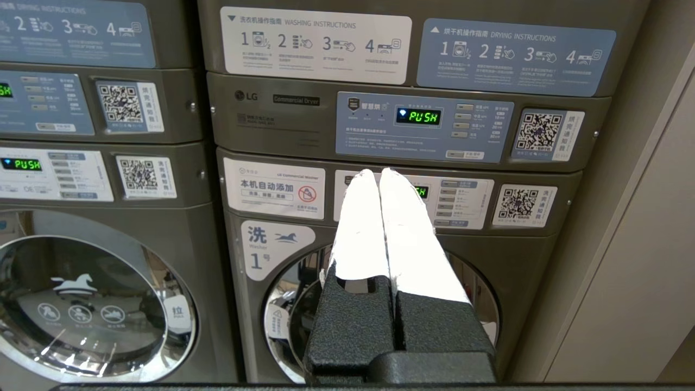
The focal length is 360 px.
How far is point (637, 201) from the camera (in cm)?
63.4
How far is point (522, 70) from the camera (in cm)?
53.2
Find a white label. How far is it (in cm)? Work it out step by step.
Pixel: (316, 48)
Edge pixels: (222, 40), (408, 51)
Size in the image = √((408 − 222)² + (51 − 40)²) = 186 px
Physical size ≈ 28.3 cm
Distance = focal length × physical size ÷ size in the image = 360 × 28.3 ÷ 186 = 54.8 cm
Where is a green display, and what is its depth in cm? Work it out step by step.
Pixel: (418, 117)
Edge pixels: (396, 115), (439, 117)
Size in the image = √((439 − 396)² + (117 − 115)²) = 43 px
Physical size ≈ 6.9 cm
Distance = focal length × physical size ÷ size in the image = 360 × 6.9 ÷ 43 = 57.8 cm
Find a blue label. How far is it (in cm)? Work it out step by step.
Pixel: (516, 57)
Edge pixels: (420, 52), (606, 64)
Size in the image = √((606 − 420)² + (64 − 52)²) = 186 px
Physical size ≈ 28.5 cm
Distance = focal length × physical size ÷ size in the image = 360 × 28.5 ÷ 186 = 55.2 cm
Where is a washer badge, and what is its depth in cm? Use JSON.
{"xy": [275, 247], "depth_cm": 71.2}
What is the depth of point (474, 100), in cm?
55.3
